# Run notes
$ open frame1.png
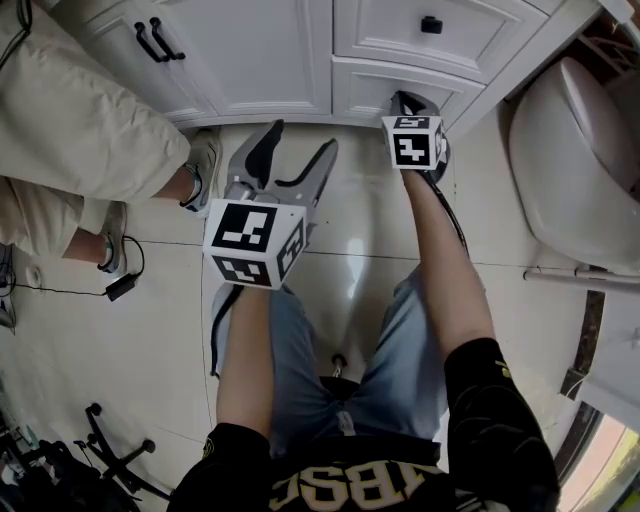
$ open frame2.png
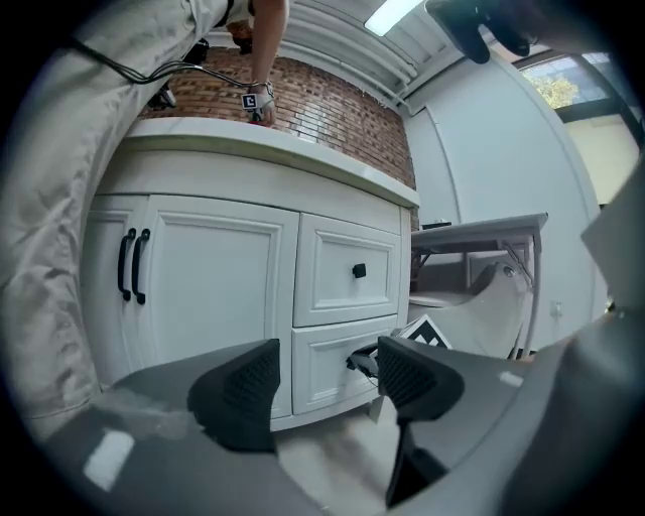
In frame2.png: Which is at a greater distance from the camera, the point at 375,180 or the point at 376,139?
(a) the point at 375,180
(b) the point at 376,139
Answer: b
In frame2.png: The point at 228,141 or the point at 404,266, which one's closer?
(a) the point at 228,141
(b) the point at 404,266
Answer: a
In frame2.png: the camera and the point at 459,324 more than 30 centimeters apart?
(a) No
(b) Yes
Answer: b
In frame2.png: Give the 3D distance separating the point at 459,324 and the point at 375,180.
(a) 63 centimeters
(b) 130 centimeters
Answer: a
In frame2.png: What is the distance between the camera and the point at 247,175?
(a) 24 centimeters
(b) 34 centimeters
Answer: a
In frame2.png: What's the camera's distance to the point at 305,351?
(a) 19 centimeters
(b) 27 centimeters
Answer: b
